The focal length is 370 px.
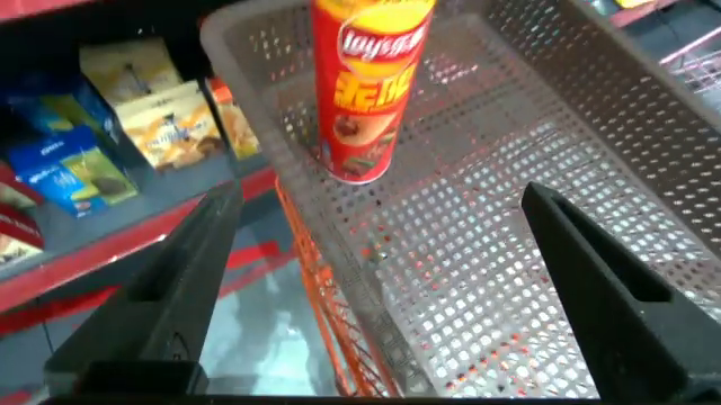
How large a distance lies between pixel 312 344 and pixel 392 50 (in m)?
0.873

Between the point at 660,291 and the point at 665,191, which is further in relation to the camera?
the point at 665,191

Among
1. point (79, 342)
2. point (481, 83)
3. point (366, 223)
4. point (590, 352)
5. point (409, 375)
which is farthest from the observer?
point (481, 83)

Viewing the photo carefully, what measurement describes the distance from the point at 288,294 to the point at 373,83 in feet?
2.728

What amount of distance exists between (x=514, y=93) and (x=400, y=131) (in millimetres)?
142

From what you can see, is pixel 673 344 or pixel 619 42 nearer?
pixel 673 344

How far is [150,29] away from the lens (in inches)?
22.36

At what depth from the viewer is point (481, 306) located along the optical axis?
0.306 metres

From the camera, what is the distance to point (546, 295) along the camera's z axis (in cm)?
31.6

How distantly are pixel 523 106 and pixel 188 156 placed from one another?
49.0 cm

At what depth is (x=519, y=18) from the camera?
0.411 m

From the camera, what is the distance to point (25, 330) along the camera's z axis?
2.733 feet

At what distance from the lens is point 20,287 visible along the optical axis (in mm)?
533

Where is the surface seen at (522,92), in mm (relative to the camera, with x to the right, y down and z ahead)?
(181, -120, 410)

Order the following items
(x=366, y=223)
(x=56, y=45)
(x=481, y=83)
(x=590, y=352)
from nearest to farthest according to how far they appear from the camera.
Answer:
(x=590, y=352) < (x=366, y=223) < (x=481, y=83) < (x=56, y=45)

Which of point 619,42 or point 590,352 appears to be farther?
point 619,42

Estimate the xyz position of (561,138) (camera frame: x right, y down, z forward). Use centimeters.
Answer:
(21.3, -6.5, 38.8)

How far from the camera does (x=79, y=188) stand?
51.2 cm

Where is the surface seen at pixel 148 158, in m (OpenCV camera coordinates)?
(-0.316, -0.064, 0.555)

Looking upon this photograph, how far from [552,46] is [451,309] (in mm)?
301

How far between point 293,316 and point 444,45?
767mm

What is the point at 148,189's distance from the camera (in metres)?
0.592

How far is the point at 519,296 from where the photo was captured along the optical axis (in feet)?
1.029
